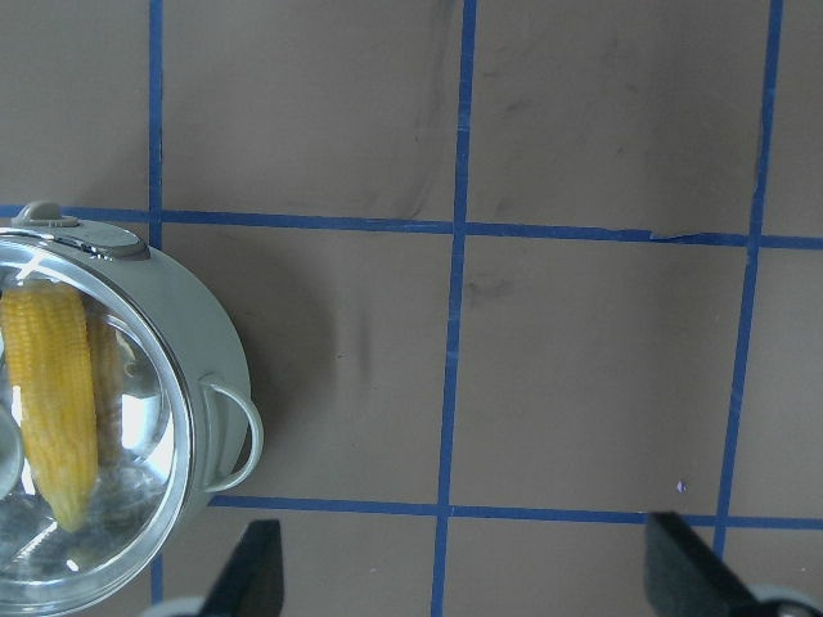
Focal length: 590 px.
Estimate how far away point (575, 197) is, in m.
0.47
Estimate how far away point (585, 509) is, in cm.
50.0
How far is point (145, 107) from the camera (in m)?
0.46
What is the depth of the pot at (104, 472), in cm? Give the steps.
Actual span ~ 22.4 cm
Opposite edges: (131, 233), (131, 579)
Span in pixels = 579 - 233 = 346 px
Distance from the camera = focal length * actual span / span in pixels = 590 * 22.4 / 346 = 38.2 cm
